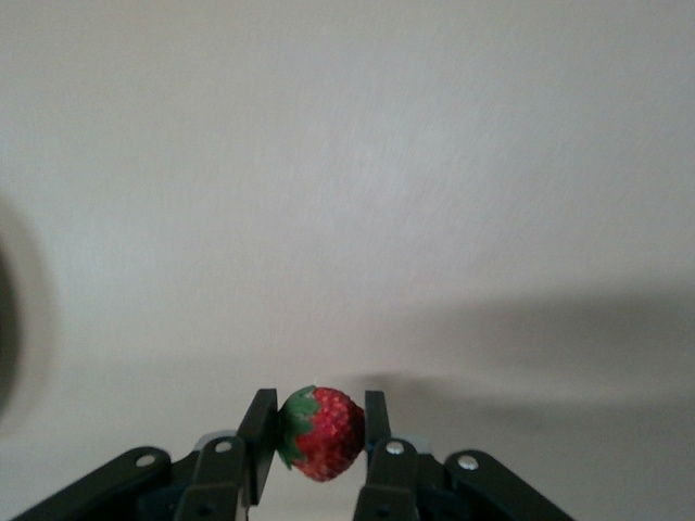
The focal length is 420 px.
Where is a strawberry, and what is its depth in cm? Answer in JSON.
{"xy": [319, 432], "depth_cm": 14.1}
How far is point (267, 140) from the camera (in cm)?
22.0
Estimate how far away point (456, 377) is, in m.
0.195
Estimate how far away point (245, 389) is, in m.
0.232
